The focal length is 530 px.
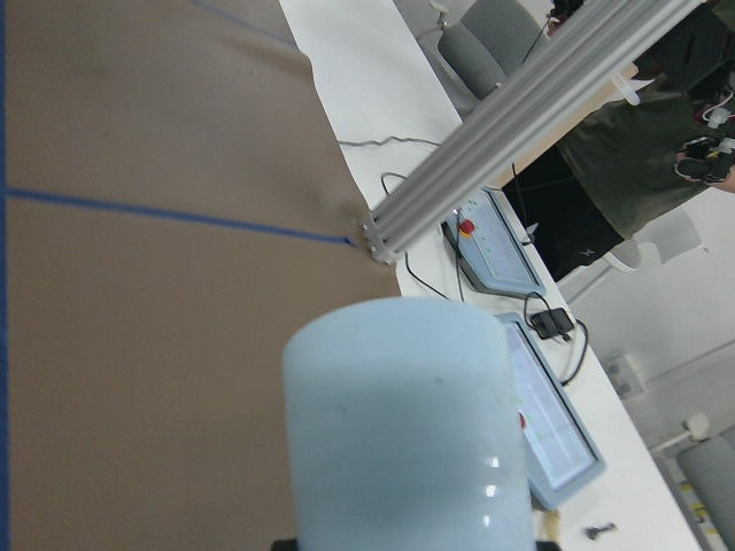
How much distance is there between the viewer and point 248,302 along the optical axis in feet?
1.552

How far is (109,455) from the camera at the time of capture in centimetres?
33.7

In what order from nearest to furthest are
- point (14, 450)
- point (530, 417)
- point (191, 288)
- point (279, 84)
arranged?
point (14, 450) < point (191, 288) < point (279, 84) < point (530, 417)

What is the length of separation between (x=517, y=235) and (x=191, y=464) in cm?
78.2

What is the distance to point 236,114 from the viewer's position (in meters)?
0.589

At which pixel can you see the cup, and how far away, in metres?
[407, 425], 0.133 metres

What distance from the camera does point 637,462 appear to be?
0.923 m

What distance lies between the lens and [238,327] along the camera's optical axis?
45.3 cm

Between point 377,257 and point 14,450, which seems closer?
point 14,450

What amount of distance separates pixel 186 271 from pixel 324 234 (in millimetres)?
186

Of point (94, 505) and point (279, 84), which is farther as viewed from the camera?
point (279, 84)

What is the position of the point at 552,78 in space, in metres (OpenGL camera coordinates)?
(0.178, 0.189, -0.513)

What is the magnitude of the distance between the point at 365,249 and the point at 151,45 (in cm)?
31.5

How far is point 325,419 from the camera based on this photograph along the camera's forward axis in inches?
5.52

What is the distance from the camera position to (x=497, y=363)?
0.152 m

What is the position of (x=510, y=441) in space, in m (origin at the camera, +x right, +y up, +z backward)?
(0.039, -0.046, -0.146)

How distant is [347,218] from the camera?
0.636 meters

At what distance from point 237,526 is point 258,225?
0.902ft
